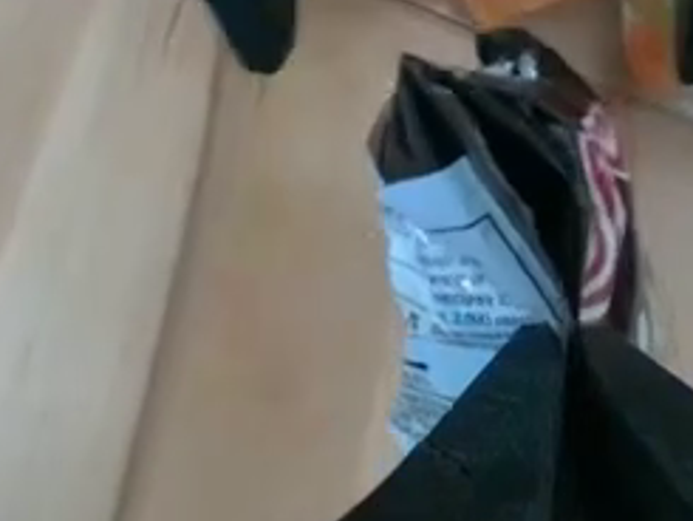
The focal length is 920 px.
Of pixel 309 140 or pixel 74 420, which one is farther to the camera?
pixel 309 140

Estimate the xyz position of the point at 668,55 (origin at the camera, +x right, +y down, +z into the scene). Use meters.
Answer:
(0.086, -0.055, 0.232)

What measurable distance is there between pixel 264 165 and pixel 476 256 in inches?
4.96

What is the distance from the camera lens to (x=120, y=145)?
0.221 m

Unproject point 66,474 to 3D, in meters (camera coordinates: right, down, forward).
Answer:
(-0.057, 0.044, 0.206)

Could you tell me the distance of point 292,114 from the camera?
22.9 centimetres

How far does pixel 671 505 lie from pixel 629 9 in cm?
19.9

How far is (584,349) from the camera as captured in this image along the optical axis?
0.096 m

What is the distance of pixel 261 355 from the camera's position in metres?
0.217

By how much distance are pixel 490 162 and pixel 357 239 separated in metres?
0.119

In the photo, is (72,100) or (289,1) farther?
(72,100)

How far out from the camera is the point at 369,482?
0.706ft

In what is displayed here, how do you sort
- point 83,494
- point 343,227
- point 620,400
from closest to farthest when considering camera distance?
point 620,400, point 83,494, point 343,227

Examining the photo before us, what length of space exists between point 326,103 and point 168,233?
0.164 feet

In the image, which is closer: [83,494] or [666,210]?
[83,494]

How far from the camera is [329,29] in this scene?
235 mm

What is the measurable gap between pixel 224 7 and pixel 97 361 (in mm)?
129

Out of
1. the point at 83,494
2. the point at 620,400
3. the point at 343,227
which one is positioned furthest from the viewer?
the point at 343,227

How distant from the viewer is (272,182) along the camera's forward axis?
0.225m

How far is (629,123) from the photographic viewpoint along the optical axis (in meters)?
0.244

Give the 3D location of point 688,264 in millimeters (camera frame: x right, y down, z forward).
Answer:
(93, 1, 239)

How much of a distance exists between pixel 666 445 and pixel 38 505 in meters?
0.163

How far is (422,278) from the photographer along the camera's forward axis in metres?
0.112
